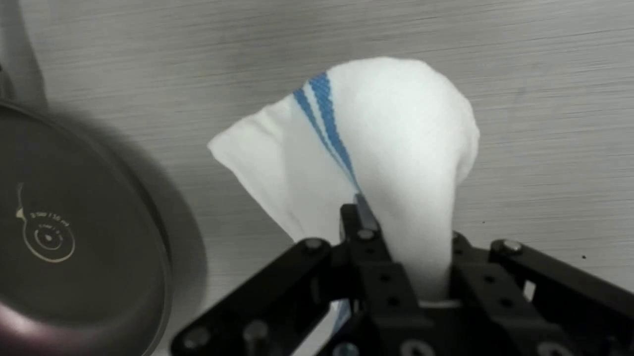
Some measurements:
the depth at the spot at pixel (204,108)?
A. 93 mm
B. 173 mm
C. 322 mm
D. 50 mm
C.
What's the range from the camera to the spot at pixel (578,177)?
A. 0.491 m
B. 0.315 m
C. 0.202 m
B.
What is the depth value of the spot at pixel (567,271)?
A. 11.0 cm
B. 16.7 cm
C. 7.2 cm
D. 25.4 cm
A.
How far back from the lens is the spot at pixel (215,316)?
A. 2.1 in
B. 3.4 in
B.
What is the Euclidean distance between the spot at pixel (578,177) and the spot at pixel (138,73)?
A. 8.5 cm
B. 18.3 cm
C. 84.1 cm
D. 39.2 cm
D.
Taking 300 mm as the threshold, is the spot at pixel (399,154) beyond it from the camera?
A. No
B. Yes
A.
